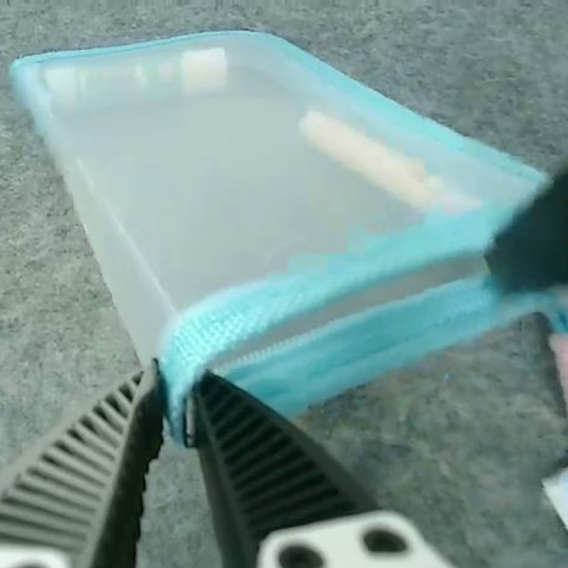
(1) Check the length of the pale pen near (x=368, y=157).
Solution: 2.5 inches
